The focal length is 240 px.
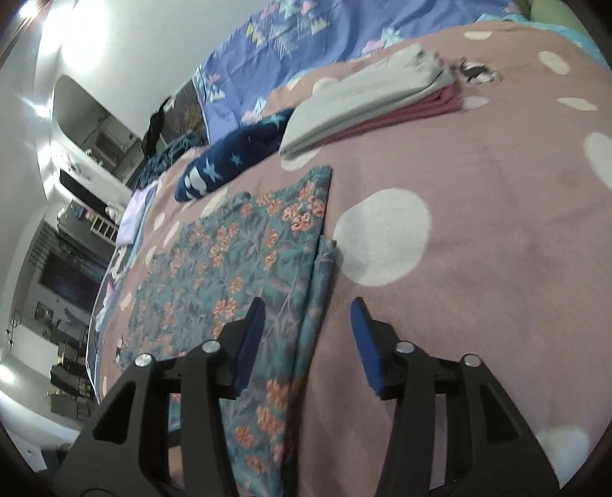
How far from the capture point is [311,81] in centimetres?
48.8

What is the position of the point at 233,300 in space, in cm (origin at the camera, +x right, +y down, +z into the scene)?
(-7.1, 5.6, 21.6)

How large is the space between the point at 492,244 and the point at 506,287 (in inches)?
1.00

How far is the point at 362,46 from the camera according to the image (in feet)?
1.92

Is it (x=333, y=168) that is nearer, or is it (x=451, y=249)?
(x=451, y=249)

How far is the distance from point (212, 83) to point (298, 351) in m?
1.23

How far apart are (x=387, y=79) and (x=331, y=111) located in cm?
8.2

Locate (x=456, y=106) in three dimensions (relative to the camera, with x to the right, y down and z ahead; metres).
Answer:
(0.145, -0.133, 0.166)

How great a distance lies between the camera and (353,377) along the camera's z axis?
0.11m

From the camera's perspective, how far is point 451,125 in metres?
0.16

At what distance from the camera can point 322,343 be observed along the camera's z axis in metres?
0.13

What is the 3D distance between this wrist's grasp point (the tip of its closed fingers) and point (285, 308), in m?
0.03

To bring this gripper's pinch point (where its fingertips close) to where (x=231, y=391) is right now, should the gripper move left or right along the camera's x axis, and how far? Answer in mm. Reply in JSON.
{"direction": "left", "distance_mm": 26}

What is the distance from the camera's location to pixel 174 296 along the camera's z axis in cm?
30.4

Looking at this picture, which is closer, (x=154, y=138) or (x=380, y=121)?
(x=380, y=121)

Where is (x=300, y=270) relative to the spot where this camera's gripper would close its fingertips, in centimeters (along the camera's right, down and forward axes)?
(-0.5, -1.8, 3.4)

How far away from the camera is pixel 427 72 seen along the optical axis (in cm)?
16.4

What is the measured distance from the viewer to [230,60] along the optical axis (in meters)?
0.80

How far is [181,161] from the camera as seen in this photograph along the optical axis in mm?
815

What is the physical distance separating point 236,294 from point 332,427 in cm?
15.1

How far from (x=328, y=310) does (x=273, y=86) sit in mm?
970

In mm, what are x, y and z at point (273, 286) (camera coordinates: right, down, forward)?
(-26, 34, 179)

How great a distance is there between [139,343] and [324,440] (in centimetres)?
36.2

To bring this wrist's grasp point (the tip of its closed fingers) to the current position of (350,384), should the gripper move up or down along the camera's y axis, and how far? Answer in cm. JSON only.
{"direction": "down", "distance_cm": 4.1}

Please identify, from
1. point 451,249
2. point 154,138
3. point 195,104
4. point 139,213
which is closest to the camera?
point 451,249

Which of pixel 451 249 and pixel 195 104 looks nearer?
pixel 451 249

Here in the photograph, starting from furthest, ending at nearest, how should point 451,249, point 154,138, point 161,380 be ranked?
point 154,138, point 451,249, point 161,380
